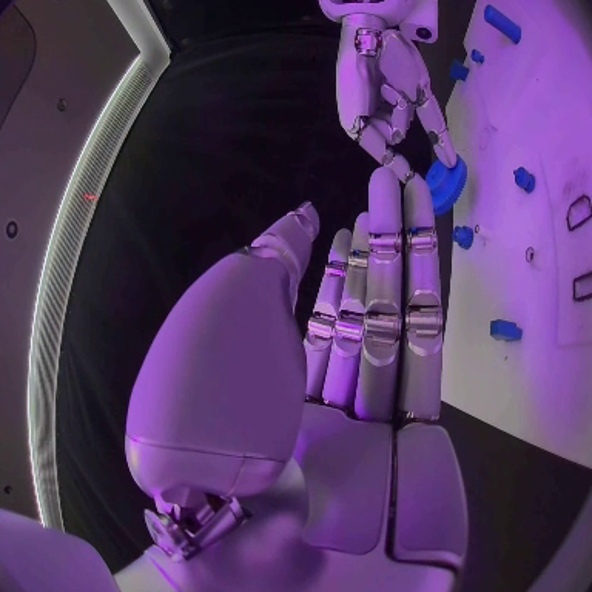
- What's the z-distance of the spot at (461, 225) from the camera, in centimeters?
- Roughly 21.5 centimeters
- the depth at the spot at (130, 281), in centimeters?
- Roughly 69.7 centimeters
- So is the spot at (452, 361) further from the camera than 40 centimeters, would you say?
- No
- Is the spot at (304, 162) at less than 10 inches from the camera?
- No
